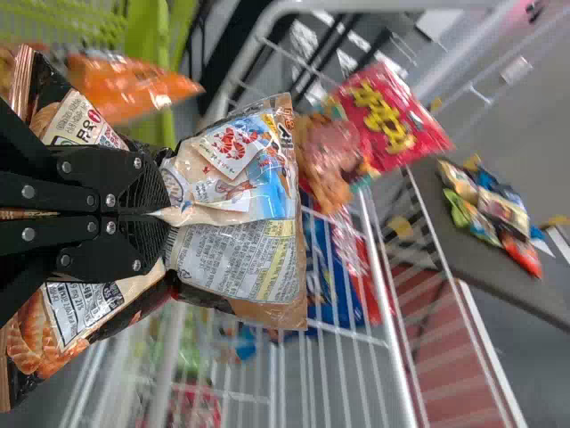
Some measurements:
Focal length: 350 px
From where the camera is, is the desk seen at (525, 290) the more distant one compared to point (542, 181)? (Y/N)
N
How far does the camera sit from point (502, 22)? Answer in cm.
46.6 centimetres
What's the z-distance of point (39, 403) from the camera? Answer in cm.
91.4 centimetres
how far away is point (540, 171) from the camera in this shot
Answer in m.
1.759 metres
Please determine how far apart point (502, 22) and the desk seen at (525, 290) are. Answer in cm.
103.4 centimetres
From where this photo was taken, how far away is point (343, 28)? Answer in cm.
244.4 centimetres
